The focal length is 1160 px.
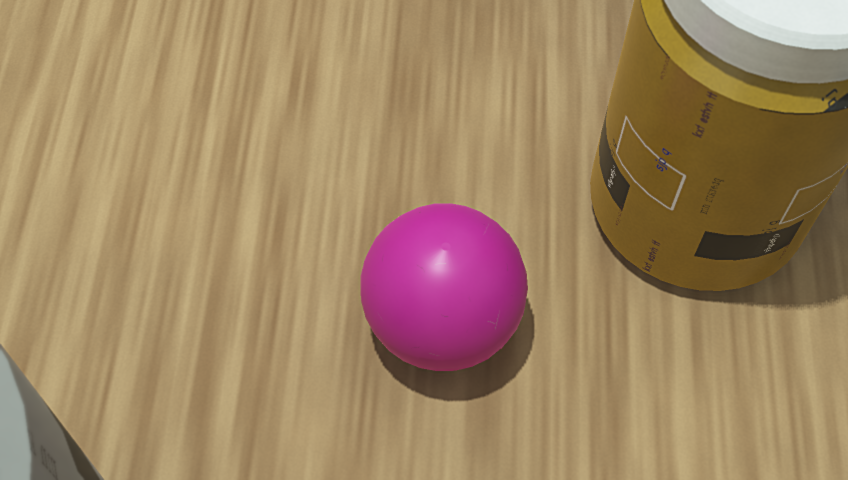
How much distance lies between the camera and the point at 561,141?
344 mm

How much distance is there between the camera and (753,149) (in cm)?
25.4

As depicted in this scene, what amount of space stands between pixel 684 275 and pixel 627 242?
1.7cm

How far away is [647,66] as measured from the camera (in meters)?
0.259

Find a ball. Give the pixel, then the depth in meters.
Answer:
(443, 287), 0.275 meters

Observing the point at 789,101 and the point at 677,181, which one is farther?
the point at 677,181

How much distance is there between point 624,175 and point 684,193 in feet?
0.067

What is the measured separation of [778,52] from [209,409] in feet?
0.548

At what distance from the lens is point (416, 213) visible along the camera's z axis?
0.288m

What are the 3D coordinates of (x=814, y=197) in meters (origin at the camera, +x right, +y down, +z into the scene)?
(0.094, -0.010, 0.279)

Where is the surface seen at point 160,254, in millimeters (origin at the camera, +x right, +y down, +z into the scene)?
(-74, 4, 324)

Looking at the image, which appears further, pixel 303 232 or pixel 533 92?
pixel 533 92

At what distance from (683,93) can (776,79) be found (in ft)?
0.071

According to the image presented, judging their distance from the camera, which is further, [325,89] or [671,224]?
[325,89]

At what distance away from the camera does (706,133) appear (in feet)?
0.840

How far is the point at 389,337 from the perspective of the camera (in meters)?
0.285

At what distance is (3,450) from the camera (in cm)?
15.7

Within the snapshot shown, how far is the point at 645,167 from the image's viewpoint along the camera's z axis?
0.282 m
